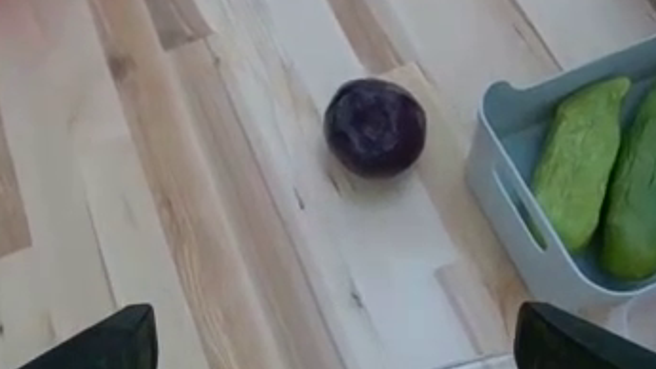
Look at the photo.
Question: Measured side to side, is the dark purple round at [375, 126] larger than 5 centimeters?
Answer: yes

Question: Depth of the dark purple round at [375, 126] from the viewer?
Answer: about 37.9 centimeters

